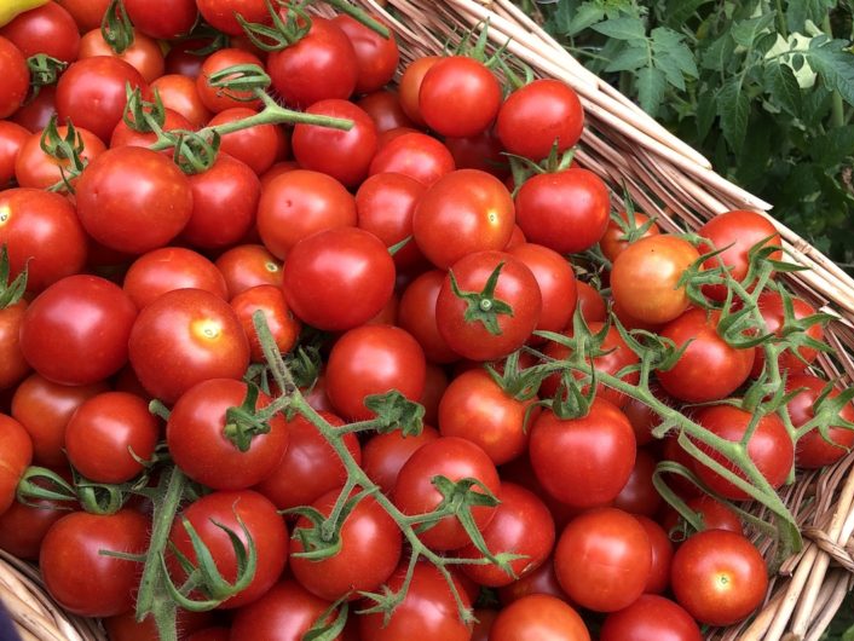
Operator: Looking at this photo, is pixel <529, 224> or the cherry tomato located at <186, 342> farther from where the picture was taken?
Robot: Pixel <529, 224>.
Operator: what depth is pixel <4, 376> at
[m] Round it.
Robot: 0.37 metres.
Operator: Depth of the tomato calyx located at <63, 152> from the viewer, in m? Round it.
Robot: 0.40 metres.
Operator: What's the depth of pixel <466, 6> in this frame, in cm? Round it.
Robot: 45 centimetres.
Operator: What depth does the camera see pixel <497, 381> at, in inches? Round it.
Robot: 15 inches.
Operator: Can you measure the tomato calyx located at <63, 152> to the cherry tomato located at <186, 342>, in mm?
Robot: 88 millimetres.
